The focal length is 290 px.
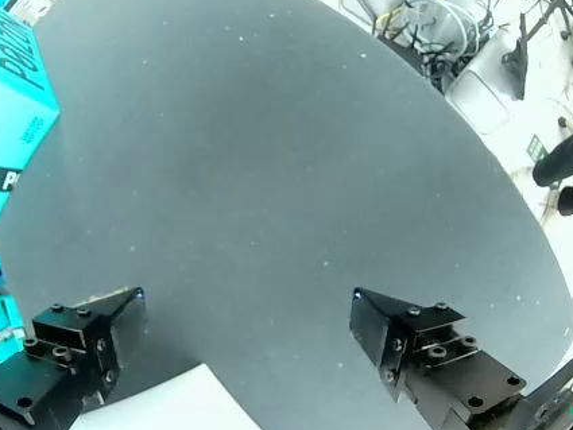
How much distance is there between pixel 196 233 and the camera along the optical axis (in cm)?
28.3

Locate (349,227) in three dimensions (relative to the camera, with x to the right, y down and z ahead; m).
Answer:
(0.060, 0.012, 0.268)

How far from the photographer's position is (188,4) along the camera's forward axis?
1.012ft

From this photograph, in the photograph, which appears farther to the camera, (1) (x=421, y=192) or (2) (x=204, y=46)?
(2) (x=204, y=46)

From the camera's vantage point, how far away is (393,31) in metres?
0.87

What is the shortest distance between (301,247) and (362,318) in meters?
0.17

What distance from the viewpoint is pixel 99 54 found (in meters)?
0.32

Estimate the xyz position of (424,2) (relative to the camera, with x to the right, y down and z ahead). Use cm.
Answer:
(49.2, -68.1, 66.9)

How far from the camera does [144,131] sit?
29.8 cm

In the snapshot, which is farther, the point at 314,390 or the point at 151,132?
the point at 151,132

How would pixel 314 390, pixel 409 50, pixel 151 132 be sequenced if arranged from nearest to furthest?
pixel 314 390, pixel 151 132, pixel 409 50

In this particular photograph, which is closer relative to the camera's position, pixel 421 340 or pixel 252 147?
pixel 421 340

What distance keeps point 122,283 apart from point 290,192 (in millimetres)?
222

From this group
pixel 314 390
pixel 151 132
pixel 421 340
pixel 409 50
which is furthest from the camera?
pixel 409 50

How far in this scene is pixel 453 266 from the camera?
0.25 metres

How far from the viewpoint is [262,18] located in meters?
0.29

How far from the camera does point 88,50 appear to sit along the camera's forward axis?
324 millimetres

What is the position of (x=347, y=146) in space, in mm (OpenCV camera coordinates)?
(61, -67, 273)

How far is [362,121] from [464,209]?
5.60 inches

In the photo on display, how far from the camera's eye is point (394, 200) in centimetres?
26.5

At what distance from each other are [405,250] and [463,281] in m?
0.08

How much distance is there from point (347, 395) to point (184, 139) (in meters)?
0.33

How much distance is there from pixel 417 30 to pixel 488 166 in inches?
33.88
